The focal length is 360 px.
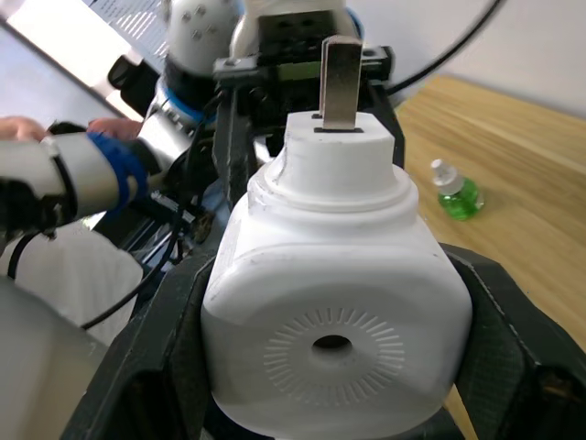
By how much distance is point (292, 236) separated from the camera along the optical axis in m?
0.069

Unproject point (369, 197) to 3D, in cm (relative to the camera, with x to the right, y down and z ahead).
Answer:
(1.5, -0.4, 6.9)

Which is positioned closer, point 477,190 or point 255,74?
point 255,74

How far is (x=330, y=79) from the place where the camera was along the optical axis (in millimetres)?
72

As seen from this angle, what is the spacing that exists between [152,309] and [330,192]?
0.134ft

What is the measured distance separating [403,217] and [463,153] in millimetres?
478

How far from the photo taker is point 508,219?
15.33 inches

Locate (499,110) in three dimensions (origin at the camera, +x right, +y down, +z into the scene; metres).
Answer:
(0.288, -0.151, 0.495)

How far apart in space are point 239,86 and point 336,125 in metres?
0.108

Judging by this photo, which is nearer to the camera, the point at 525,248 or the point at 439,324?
the point at 439,324

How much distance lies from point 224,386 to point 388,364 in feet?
0.117

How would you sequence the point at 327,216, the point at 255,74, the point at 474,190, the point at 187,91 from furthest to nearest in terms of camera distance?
the point at 474,190 > the point at 187,91 > the point at 255,74 > the point at 327,216

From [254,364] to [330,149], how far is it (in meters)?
0.047

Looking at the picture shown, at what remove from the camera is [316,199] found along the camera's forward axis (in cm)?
6.9

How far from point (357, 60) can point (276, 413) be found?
0.258ft

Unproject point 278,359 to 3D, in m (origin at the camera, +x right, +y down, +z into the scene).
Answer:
(-0.003, 0.030, 0.076)

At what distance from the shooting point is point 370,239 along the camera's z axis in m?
0.068

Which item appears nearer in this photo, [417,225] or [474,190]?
[417,225]

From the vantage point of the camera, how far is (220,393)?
0.256 ft

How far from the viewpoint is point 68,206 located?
272mm

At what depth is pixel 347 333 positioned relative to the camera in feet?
0.242

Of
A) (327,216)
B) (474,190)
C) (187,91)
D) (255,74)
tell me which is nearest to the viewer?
(327,216)

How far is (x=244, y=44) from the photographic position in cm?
16.9
